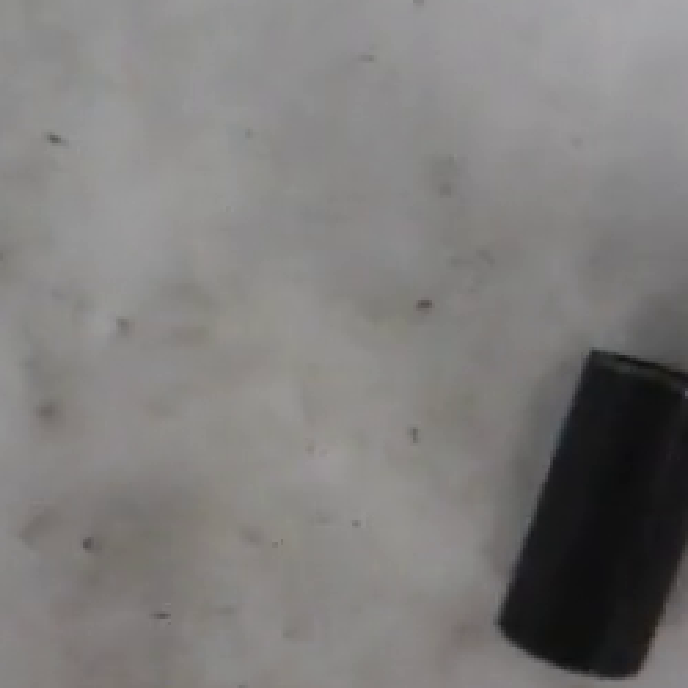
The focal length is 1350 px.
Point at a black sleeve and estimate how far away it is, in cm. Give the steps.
Location: (620, 513)
Opposite edges: (565, 666), (666, 366)
Size in pixels = √((666 - 565)² + (666 - 366)²) = 317 px
Real size ≈ 3.4 cm
Distance from the camera = focal length · real size / size in pixels = 1350 · 3.4 / 317 = 14.5 cm
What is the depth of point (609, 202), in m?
0.156
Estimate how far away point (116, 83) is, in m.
0.169
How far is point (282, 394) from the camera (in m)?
0.166
